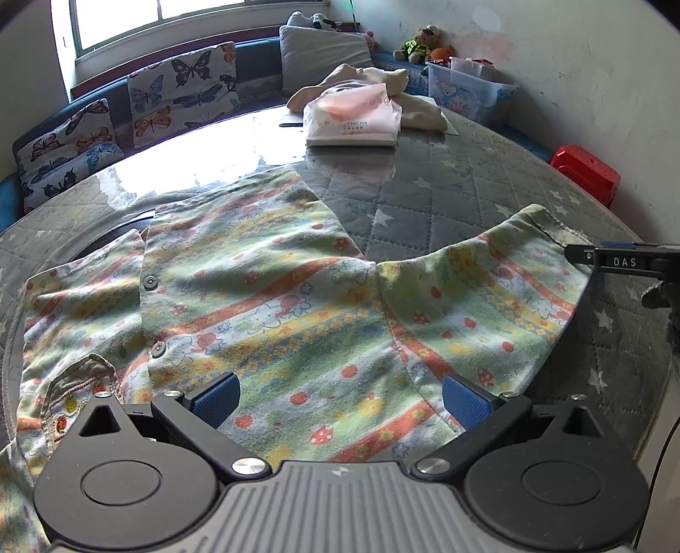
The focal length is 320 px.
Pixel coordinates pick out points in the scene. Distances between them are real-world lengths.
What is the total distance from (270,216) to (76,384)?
0.220 m

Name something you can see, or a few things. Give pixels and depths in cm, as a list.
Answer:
- patterned shirt [264,306]: 21.2 cm
- quilted table [468,170]: 35.0 cm

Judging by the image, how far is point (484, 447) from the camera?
6.6cm

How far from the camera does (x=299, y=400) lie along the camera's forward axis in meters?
0.170

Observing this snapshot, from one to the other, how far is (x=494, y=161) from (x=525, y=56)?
1374mm

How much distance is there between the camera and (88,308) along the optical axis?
20.8cm

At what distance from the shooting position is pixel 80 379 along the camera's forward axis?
16.7cm

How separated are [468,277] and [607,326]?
14.5 centimetres

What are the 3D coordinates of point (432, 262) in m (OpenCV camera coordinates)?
(0.066, -0.025, 0.222)

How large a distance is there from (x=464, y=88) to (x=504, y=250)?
4.625 ft

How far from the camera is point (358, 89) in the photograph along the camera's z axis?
331 mm

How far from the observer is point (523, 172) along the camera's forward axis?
365mm

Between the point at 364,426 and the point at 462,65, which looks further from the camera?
the point at 462,65

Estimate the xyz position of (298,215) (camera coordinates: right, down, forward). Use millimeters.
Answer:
(-37, -71, 272)

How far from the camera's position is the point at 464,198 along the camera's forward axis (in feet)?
1.008

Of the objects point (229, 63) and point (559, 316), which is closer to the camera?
point (559, 316)

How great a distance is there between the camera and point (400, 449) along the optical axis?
0.486 ft

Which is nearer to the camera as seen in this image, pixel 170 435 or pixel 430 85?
pixel 170 435
